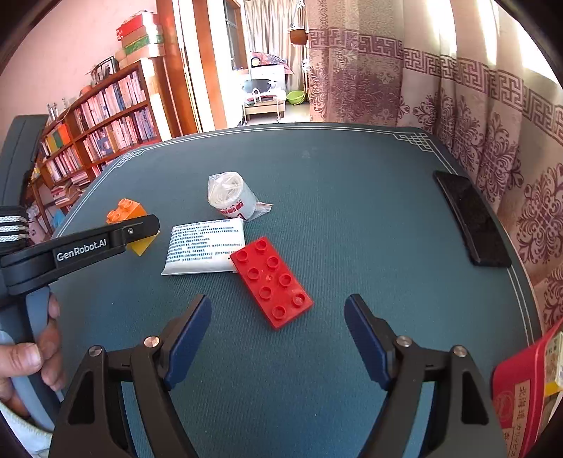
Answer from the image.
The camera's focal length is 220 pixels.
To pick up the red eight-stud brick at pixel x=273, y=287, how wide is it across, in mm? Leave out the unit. 32
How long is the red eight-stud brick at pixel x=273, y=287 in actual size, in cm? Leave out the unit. 6.4
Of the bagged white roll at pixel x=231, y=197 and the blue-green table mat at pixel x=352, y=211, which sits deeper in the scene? blue-green table mat
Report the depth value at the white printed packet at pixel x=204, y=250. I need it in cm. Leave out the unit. 17.9
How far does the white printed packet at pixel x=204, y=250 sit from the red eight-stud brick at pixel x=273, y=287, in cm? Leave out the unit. 7.2
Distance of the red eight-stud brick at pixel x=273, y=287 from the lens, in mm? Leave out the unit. 146
